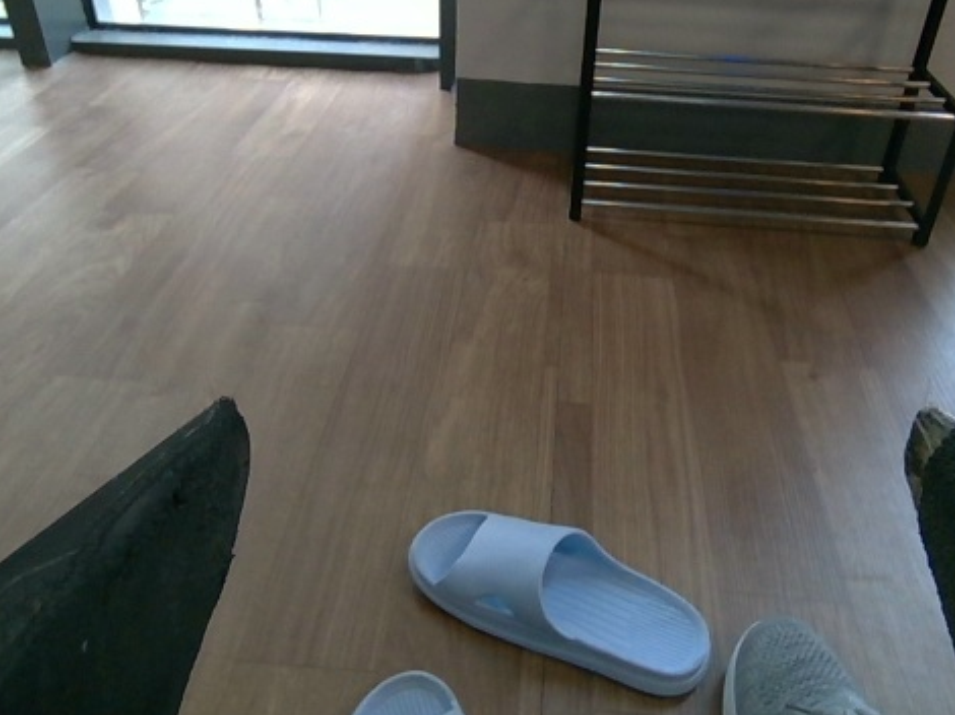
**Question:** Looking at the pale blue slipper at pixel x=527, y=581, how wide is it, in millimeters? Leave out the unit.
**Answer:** 93

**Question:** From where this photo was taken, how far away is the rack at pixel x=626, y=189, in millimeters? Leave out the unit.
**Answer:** 1214

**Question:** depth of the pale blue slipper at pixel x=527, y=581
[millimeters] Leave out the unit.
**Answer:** 600

